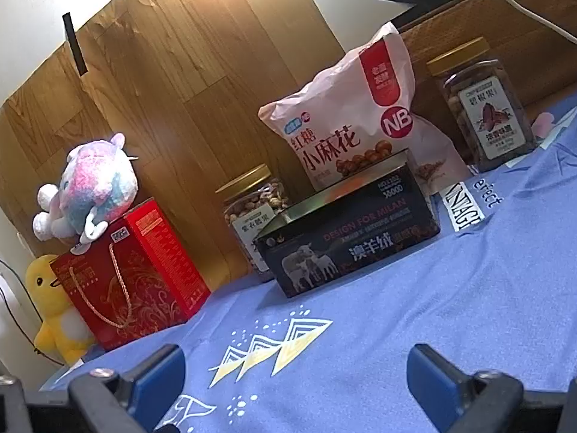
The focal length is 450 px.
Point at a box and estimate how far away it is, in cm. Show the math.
Location: (371, 216)
Endpoints: (268, 265), (422, 191)
Apparent size = sqrt((422 - 268)**2 + (265 - 191)**2) = 171 px
True size ~ 19.4 cm
Distance = focal length * true size / apparent size = 450 * 19.4 / 171 = 51.1 cm
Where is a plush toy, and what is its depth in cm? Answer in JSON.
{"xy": [97, 189], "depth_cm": 60.8}
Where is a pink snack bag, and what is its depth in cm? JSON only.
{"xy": [351, 118], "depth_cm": 57.1}
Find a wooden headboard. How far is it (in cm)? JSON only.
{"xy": [184, 56], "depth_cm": 63.9}
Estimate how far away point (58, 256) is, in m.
0.719
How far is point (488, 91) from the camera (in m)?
0.491
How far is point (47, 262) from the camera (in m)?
0.705
